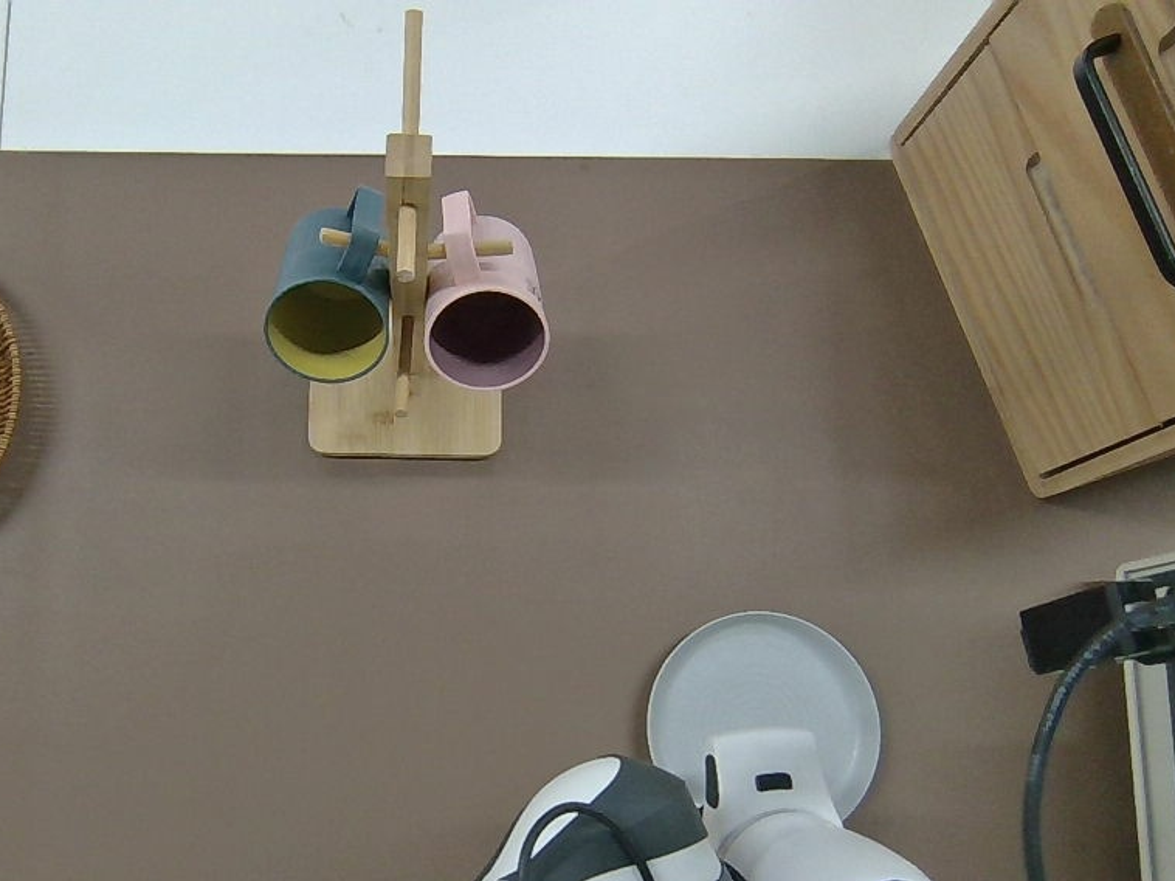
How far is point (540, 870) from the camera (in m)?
0.495
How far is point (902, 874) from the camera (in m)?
0.501
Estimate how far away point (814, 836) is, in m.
0.551
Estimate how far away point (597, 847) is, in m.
0.502
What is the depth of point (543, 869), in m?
0.496
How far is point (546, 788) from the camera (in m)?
0.553
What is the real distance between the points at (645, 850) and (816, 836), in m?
0.105
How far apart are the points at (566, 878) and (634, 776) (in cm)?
6.6
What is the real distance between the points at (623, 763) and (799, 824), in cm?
12.3
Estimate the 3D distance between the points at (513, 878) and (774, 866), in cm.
14.5
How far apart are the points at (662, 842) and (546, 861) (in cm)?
5.8
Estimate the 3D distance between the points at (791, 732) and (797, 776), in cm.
2.6
